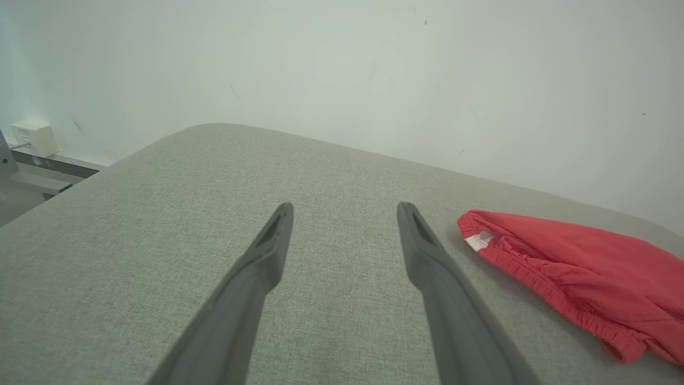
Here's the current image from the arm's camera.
Please report the distance between the lens and the spot at pixel [451, 144]. Round it.
Answer: 63 cm
Out of the spot at pixel [463, 73] and the spot at pixel [215, 302], which one is the farther away?
Answer: the spot at pixel [463, 73]
Where along the depth axis is the spot at pixel [604, 55], counting from the camera? Round it.
Answer: 51 cm
please estimate depth for the spot at pixel [510, 193]
Round it.
Answer: 44 cm
